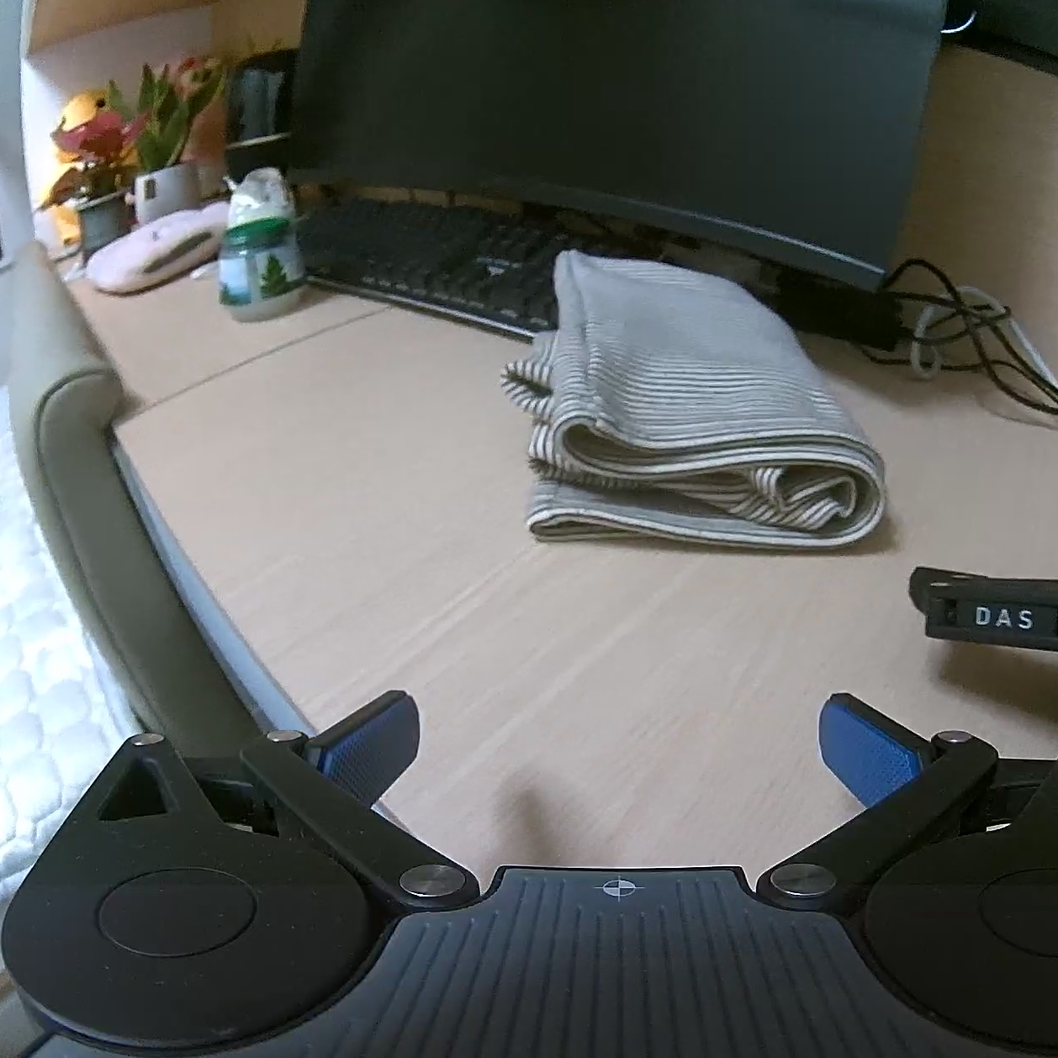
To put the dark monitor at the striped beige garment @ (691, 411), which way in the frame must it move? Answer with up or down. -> Down
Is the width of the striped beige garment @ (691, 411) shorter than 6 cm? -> No
